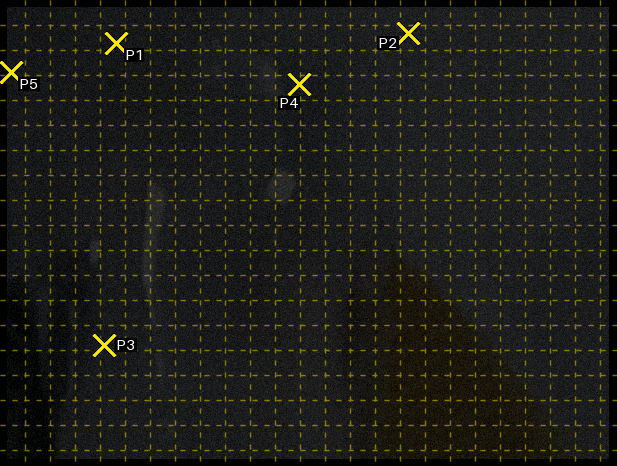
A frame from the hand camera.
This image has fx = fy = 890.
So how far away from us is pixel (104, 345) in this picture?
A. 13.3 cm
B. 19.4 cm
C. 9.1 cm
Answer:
A
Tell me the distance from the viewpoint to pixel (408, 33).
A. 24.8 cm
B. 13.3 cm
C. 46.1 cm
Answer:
B
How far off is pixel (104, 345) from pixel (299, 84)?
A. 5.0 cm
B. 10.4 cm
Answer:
A
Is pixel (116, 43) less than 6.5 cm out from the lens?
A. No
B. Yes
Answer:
A
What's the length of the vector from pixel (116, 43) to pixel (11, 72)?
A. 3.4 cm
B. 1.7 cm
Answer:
B
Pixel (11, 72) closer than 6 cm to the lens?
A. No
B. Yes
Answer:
A
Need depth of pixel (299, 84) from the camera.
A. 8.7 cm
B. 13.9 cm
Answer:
B
